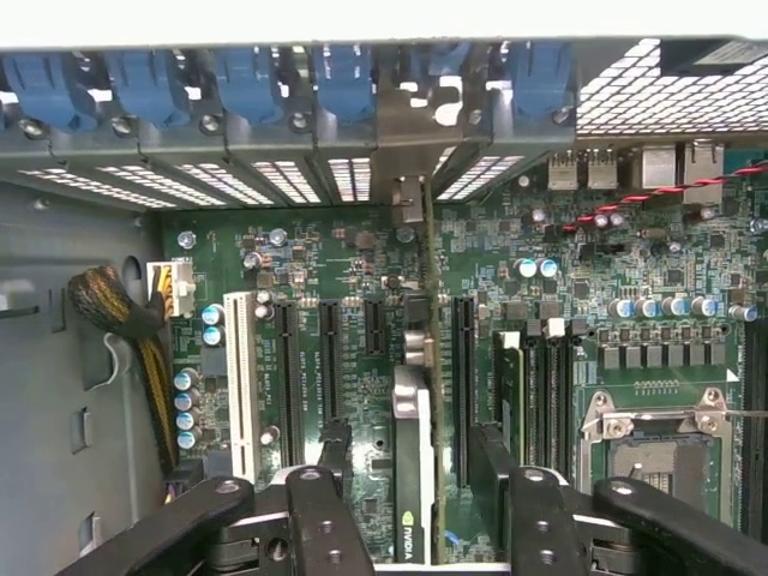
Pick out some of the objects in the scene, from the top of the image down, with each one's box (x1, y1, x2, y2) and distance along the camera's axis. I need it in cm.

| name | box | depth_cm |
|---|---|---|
| blue plastic clip | [506, 41, 572, 121] | 9.6 |
| blue plastic clip | [312, 44, 374, 124] | 9.4 |
| blue plastic clip | [214, 46, 284, 125] | 9.4 |
| blue plastic clip | [104, 50, 190, 130] | 9.4 |
| blue plastic clip | [2, 53, 98, 133] | 9.3 |
| cylindrical capacitor | [514, 258, 538, 278] | 21.5 |
| black yellow cable bundle | [67, 265, 178, 474] | 14.8 |
| white expansion slot | [223, 292, 260, 482] | 20.5 |
| black expansion slot | [451, 296, 476, 487] | 21.6 |
| cylindrical capacitor | [691, 296, 718, 317] | 21.8 |
| cylindrical capacitor | [661, 298, 686, 317] | 21.7 |
| cylindrical capacitor | [607, 299, 632, 318] | 21.6 |
| black expansion slot | [318, 300, 343, 421] | 21.2 |
| black expansion slot | [275, 302, 305, 467] | 21.1 |
| cylindrical capacitor | [202, 304, 224, 326] | 21.1 |
| cylindrical capacitor | [728, 306, 758, 323] | 22.2 |
| cylindrical capacitor | [203, 326, 224, 347] | 21.1 |
| cylindrical capacitor | [173, 368, 200, 391] | 21.3 |
| cylindrical capacitor | [174, 388, 200, 412] | 21.3 |
| cylindrical capacitor | [176, 427, 203, 450] | 21.4 |

